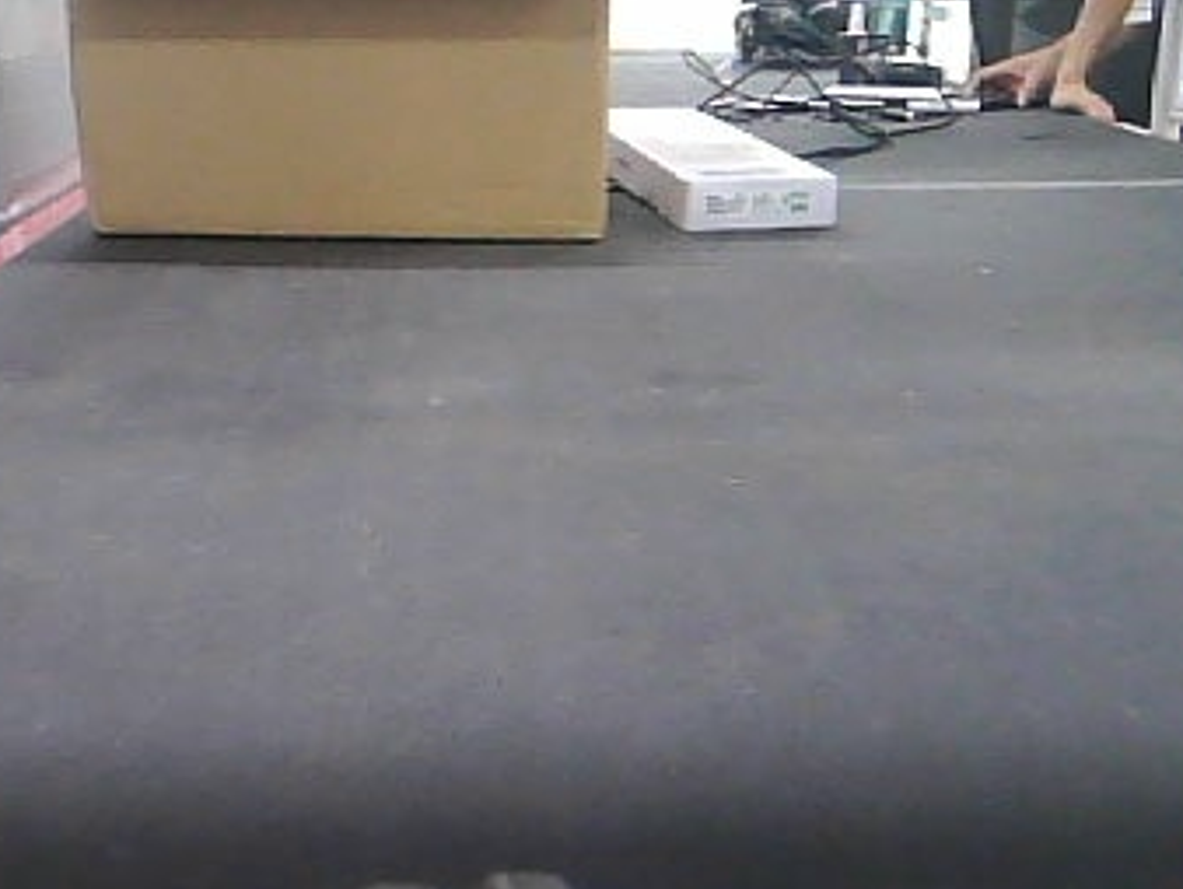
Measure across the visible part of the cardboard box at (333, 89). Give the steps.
Actual size ≈ 35.0 cm
Endpoints: (71, 89), (607, 89)
Apparent size = 607 - 71 = 536 px
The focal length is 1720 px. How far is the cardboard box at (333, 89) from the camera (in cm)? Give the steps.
Distance from the camera = focal length × actual size / apparent size = 1720 × 35.0 / 536 = 112.3 cm
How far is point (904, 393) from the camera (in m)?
0.887
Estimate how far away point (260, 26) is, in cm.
108.6
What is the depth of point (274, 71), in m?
1.105
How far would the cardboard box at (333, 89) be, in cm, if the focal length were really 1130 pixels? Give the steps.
Distance from the camera = focal length × actual size / apparent size = 1130 × 35.0 / 536 = 73.8 cm
